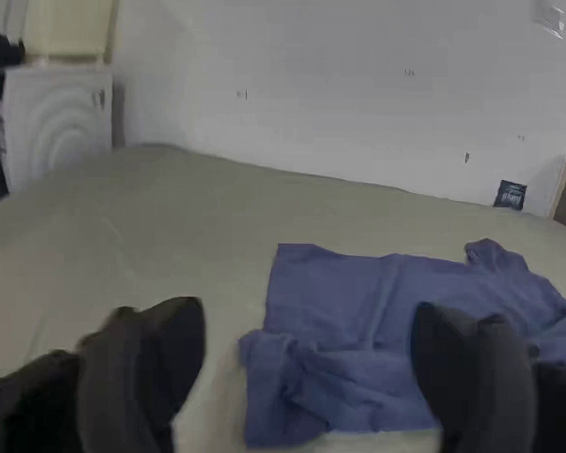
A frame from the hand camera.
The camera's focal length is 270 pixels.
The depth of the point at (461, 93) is 843 mm.
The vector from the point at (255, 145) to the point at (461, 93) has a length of 889 mm.
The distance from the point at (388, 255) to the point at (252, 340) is 327 mm.
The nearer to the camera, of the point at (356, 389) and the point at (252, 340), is the point at (356, 389).
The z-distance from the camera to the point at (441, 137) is 938 mm.
